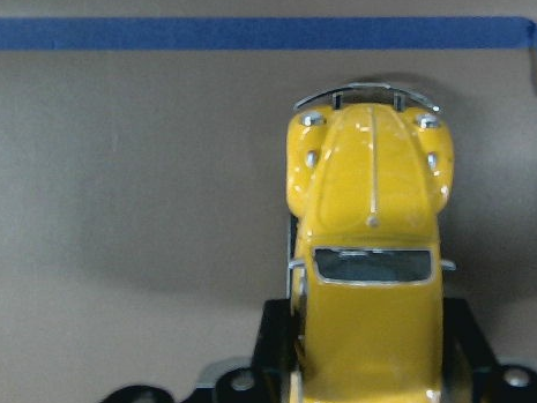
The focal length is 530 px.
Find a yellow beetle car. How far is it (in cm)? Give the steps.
Position in the image: (370, 153)
Edge pixels: (291, 246), (439, 246)
Apparent size = 439 − 291 = 148 px
Real size ≈ 3.9 cm
Depth = focal length × real size ÷ apparent size = 530 × 3.9 ÷ 148 = 14.0 cm
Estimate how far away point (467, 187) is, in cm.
17.6
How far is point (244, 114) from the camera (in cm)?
17.2
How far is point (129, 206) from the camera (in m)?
0.175
